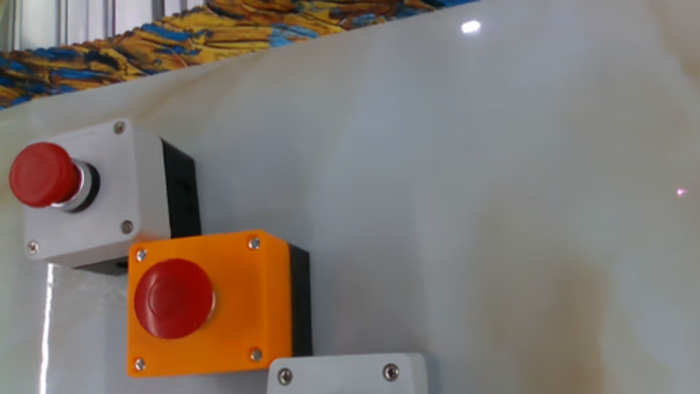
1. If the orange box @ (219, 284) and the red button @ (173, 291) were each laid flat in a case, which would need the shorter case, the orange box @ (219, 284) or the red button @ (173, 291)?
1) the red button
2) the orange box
1
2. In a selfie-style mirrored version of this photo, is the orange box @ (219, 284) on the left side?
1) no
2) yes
1
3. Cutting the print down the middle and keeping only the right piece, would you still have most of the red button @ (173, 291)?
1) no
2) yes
1
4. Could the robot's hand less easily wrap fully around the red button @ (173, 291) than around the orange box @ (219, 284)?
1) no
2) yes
1
